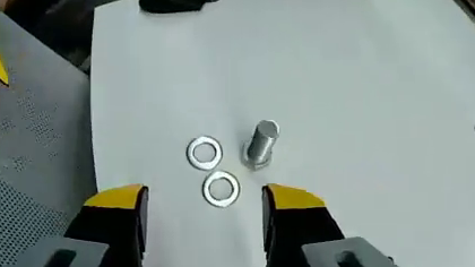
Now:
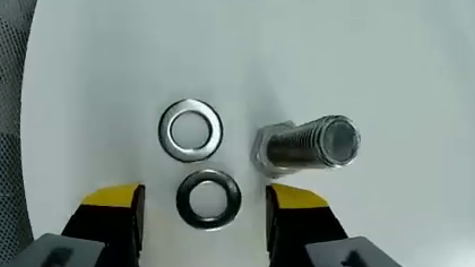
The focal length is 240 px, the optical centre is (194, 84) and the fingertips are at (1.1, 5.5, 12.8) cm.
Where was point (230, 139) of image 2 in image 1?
[228, 153]
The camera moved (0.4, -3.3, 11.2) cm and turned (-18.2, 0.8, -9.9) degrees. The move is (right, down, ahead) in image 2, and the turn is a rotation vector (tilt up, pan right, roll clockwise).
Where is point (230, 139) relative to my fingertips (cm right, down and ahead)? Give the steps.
Same point in image 1: (228, 153)
Lens distortion: small
Corrected for the turn = (228, 153) rotated by (18.2, -0.8, 9.9) degrees = (218, 80)
Disparity in y = 80 - 139 = -59 px
Pixels from centre = 80 - 84 = -4 px
Depth = (focal length * move down - pixels from centre * move ahead) / disparity = (240 * (-3.3) - (-4) * 11.2) / (-59) = (-792 - (-44.8)) / (-59) = -747.2 / (-59) = 12.7 cm
Right of the camera = (x - centre x) * depth / focal length = (230 - 194) * 12.7 / 240 = 1.9 cm
Down from the camera = (y - centre y) * depth / focal length = (139 - 84) * 12.7 / 240 = 2.9 cm
From the fingertips = (right, down, depth) - fingertips = (1.9, 2.9, 12.7) - (1.1, 5.5, 12.8) = (0.8, -2.6, -0.1) cm
If I closed now, would that point be between the fingertips? no
